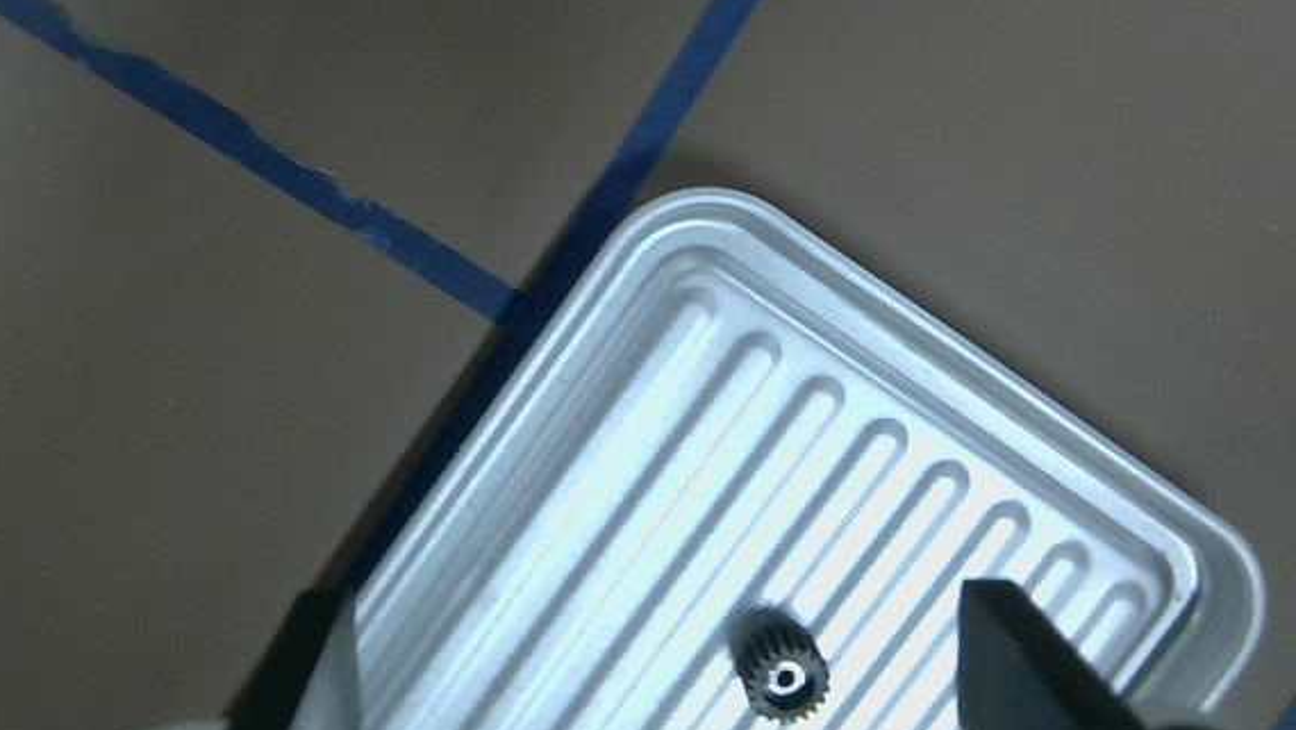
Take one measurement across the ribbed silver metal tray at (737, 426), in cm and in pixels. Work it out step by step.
Real span ≈ 18.0 cm
Opposite edges: (437, 485), (1167, 485)
Apparent span = 1167 - 437 = 730 px
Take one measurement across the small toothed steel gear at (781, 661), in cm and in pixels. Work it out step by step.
Real span ≈ 2.0 cm
Opposite edges: (741, 681), (815, 645)
Apparent span = sqrt((815 - 741)^2 + (681 - 645)^2) = 82 px
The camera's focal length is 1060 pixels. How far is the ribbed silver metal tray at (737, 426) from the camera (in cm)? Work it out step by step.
Distance from the camera = focal length * real span / apparent span = 1060 * 18.0 / 730 = 26.1 cm
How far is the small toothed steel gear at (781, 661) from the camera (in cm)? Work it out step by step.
Distance from the camera = focal length * real span / apparent span = 1060 * 2.0 / 82 = 25.9 cm
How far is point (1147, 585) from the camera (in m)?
0.272
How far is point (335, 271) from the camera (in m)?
0.255
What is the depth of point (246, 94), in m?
0.250
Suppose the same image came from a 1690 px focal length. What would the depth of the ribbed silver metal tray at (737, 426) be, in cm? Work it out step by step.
Distance from the camera = focal length * real span / apparent span = 1690 * 18.0 / 730 = 41.7 cm
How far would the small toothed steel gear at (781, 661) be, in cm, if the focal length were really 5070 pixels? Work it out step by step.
Distance from the camera = focal length * real span / apparent span = 5070 * 2.0 / 82 = 123.7 cm
